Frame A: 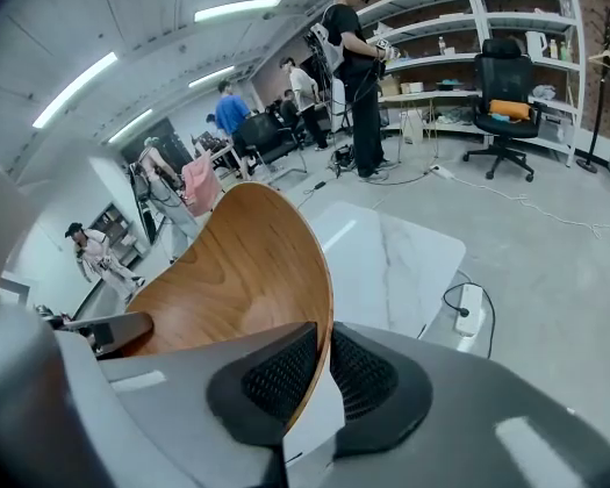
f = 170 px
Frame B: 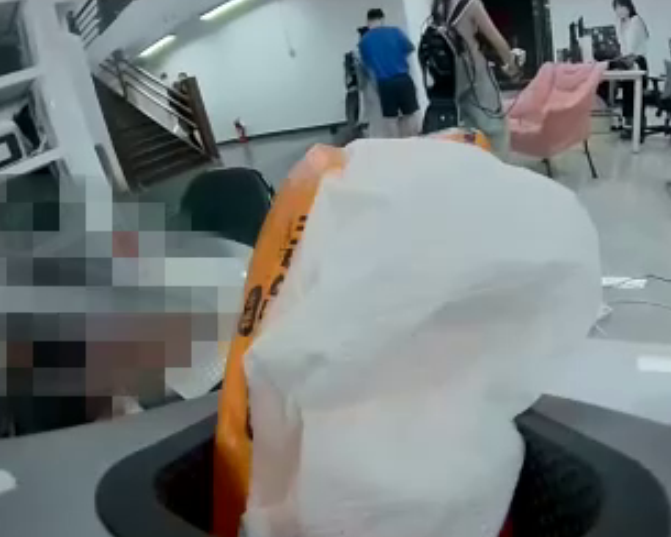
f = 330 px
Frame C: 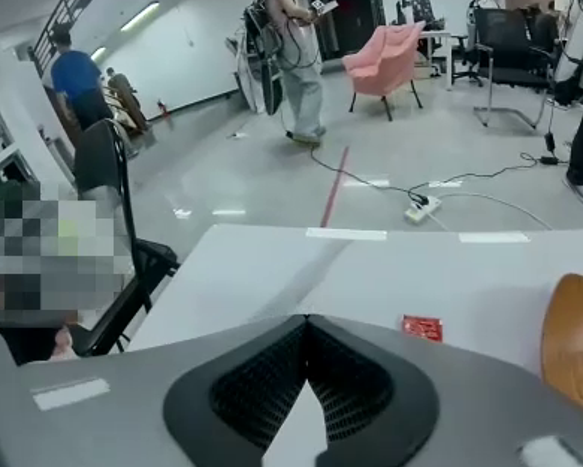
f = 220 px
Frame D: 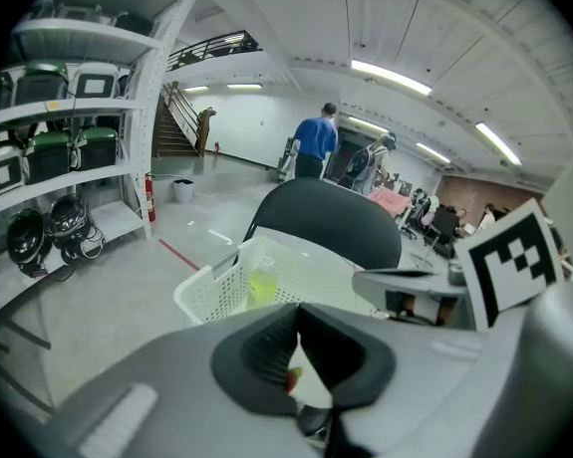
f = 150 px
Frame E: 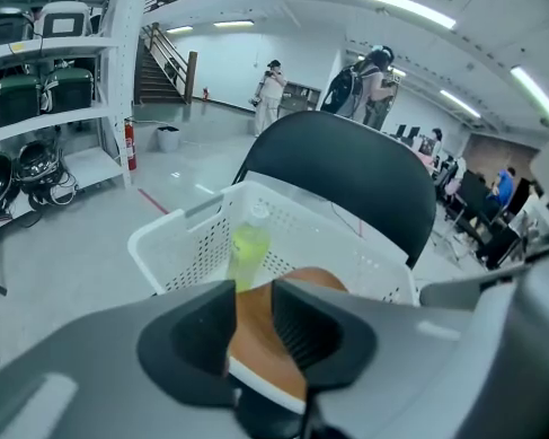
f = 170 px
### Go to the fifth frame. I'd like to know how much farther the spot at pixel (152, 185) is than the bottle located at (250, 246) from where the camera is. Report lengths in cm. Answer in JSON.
{"value_cm": 88.1}

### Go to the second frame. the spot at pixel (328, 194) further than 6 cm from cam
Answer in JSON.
{"value": true}

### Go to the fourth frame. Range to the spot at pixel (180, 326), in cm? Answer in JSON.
{"value_cm": 61.8}

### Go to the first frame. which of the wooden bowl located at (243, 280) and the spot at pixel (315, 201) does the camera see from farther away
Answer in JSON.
{"value": "spot at pixel (315, 201)"}

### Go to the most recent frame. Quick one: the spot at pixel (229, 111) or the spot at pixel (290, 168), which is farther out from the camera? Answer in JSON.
{"value": "spot at pixel (229, 111)"}

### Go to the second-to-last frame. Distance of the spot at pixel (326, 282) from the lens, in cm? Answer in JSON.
{"value_cm": 35.2}

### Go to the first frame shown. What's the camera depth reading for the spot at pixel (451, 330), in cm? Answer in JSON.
{"value_cm": 52.0}

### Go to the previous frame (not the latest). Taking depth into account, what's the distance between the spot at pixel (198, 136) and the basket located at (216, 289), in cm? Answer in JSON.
{"value_cm": 446.9}

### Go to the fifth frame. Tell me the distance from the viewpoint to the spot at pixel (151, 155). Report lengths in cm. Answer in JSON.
{"value_cm": 145.4}

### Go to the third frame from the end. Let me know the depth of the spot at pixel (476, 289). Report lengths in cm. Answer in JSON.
{"value_cm": 28.3}

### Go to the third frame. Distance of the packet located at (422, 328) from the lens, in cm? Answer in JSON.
{"value_cm": 27.9}

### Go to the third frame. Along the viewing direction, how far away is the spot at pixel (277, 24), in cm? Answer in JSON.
{"value_cm": 117.1}

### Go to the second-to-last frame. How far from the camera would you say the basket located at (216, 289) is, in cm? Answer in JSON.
{"value_cm": 28.1}

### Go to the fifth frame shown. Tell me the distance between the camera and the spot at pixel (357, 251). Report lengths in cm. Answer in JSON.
{"value_cm": 29.3}

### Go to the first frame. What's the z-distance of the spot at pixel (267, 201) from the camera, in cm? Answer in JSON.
{"value_cm": 18.5}

